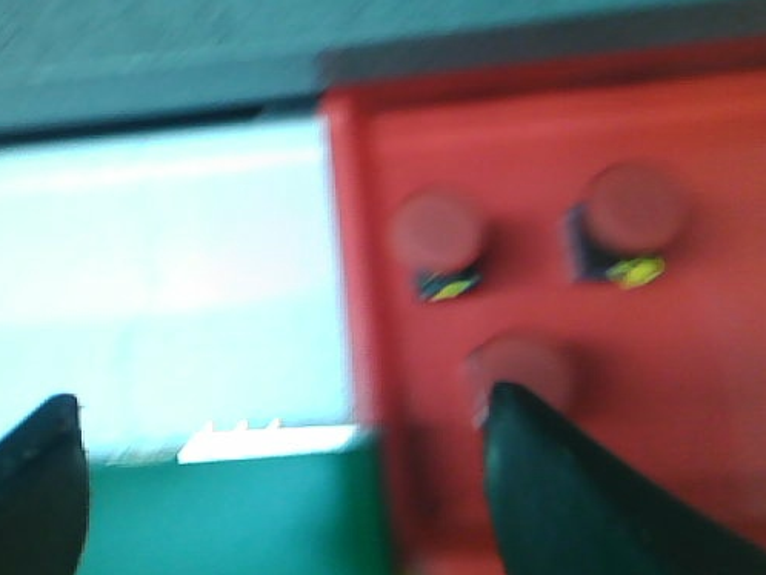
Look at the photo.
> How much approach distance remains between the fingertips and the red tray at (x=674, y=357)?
20.7 centimetres more.
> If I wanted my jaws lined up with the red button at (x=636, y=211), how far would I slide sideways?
Roughly 13.1 centimetres right.
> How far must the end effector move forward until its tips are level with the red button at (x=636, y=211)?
Roughly 17.9 centimetres ahead of the tips.
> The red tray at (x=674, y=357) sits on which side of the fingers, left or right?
Going by the photo, right.
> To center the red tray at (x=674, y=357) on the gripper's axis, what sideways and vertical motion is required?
You'd move 17.2 centimetres right and 9.9 centimetres down.
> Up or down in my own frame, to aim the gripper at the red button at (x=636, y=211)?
You'd move down.
